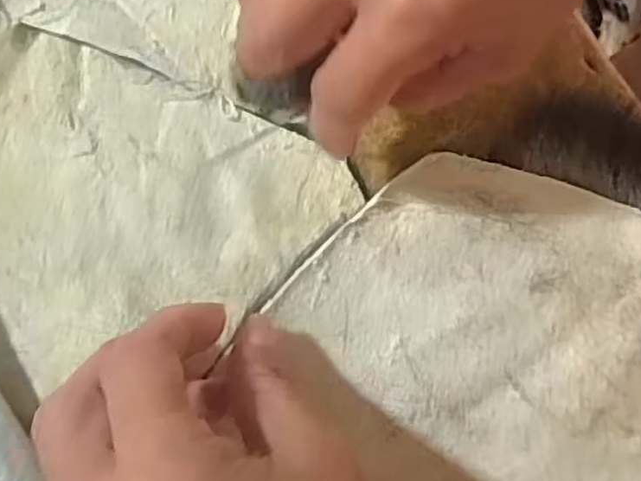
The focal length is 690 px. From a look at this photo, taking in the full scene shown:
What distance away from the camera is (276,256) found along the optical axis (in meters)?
0.24

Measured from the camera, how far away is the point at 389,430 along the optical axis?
23.5cm

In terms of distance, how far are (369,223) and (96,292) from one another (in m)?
0.09

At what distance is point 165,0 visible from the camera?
9.82 inches

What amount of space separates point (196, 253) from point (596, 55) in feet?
0.53

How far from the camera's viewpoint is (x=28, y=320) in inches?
9.24

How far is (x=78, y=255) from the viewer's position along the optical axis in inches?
9.39

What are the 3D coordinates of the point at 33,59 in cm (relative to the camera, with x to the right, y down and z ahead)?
(-10.1, -6.5, 24.4)

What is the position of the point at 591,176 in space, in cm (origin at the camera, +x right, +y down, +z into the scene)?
(9.1, -2.2, 22.6)

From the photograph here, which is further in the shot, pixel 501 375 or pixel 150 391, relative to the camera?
pixel 501 375

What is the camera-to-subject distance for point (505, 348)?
0.24 meters

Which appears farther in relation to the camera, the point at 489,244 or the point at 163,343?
the point at 489,244

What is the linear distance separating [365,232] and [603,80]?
0.343 ft

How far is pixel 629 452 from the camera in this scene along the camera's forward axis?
0.23 metres

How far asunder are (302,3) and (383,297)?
110 mm

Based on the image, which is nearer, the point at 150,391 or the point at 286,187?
the point at 150,391

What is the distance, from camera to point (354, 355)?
238 mm

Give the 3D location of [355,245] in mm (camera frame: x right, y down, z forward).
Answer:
(13, 1, 237)

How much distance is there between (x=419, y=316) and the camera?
23.8 centimetres

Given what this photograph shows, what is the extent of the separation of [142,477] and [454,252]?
12.2 cm
